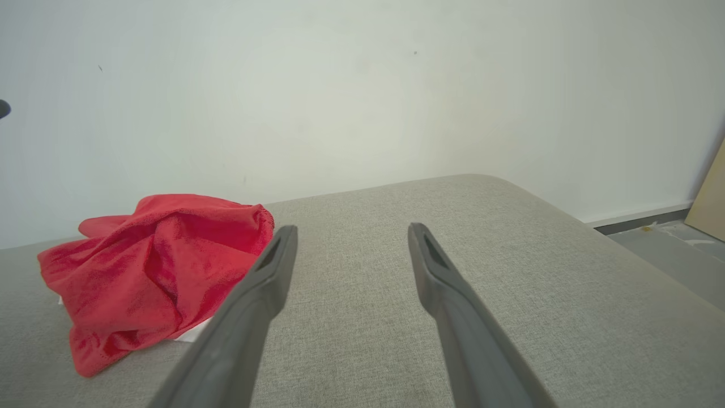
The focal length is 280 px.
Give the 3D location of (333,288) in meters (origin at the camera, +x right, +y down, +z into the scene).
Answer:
(-0.029, 0.057, 0.262)

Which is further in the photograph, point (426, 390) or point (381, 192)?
point (381, 192)

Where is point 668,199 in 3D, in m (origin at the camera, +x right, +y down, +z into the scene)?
(0.946, -0.088, 0.824)

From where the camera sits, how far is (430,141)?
63.4cm

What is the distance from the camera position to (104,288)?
190 mm

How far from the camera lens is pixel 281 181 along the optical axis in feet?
2.046

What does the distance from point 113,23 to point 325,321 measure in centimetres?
63.3

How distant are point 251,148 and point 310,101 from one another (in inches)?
6.28

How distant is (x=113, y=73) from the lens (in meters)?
0.486

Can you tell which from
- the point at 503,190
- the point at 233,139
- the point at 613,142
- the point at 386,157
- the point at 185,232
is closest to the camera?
the point at 185,232

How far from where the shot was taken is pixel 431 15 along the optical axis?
52.3cm

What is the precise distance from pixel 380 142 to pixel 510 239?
387 millimetres

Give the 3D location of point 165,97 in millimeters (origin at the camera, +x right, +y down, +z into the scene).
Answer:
(-380, -250, 516)

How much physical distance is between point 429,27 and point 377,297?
546mm

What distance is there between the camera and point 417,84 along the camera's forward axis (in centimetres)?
57.6

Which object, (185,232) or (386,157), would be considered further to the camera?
(386,157)

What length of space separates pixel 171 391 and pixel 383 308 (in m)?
0.198

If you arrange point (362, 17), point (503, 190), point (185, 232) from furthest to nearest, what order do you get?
point (362, 17) > point (503, 190) > point (185, 232)

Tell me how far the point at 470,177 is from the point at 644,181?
2.150 ft

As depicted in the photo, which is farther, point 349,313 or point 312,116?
point 312,116

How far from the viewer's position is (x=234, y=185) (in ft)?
2.009

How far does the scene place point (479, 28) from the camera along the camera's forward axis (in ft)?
1.785

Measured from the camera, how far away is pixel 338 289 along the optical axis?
0.261 metres
